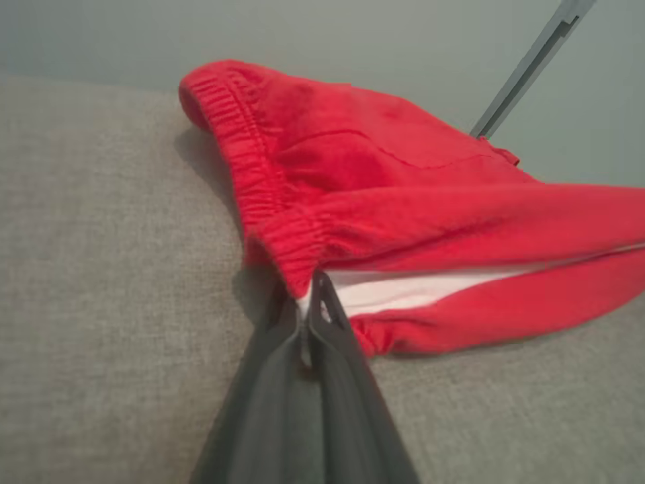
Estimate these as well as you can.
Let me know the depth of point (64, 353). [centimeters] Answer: Close to 7.4 cm.
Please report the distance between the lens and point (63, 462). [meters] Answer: 0.061 m or so.
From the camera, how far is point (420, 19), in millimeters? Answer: Somewhere near 465 mm.
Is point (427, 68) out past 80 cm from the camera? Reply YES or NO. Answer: NO
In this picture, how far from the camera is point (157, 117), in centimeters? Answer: Point (157, 117) sits about 16.8 cm away.
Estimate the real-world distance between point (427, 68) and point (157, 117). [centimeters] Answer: Best guess: 48.1 cm.
